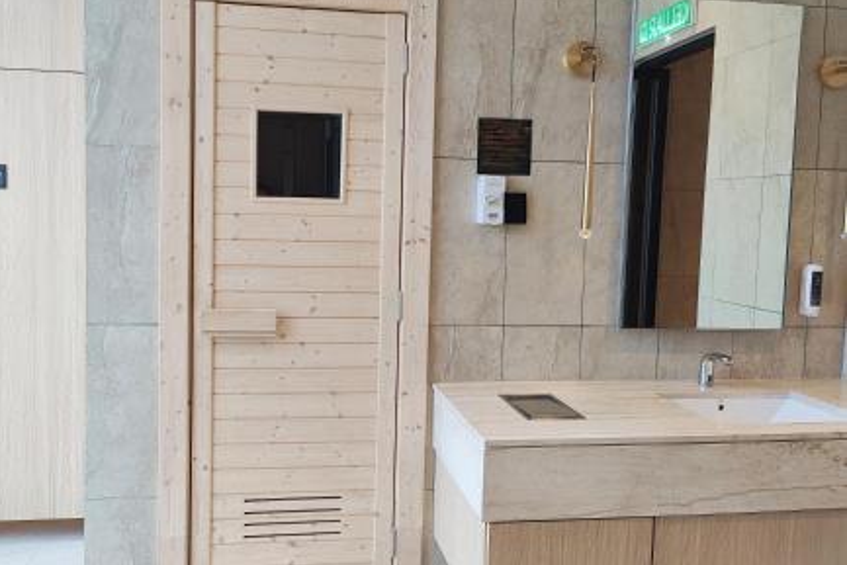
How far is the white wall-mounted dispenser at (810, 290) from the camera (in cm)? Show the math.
Edges: (813, 263), (810, 317)
Actual size ≈ 20.2 cm
Size in pixels = sqrt((813 - 810)^2 + (317 - 263)^2) = 54 px
Focal length ≈ 650 px
Depth = focal length * actual size / size in pixels = 650 * 20.2 / 54 = 243.1 cm
